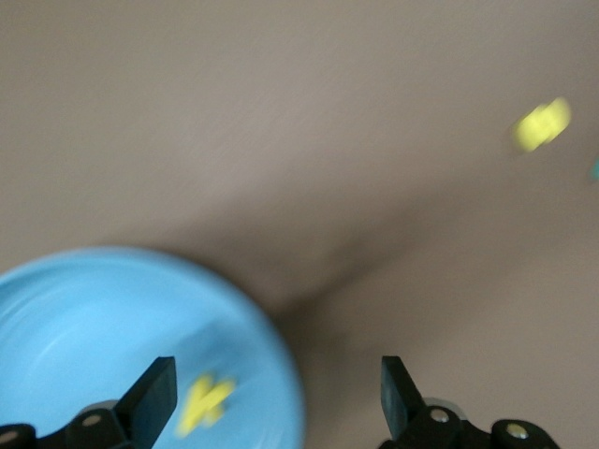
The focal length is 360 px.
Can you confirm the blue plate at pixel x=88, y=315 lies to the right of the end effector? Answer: No.
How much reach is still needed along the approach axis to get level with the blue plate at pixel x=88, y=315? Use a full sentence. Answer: Ignoring sideways offset, the blue plate at pixel x=88, y=315 is ahead of the fingertips along the tool axis by 37 mm.
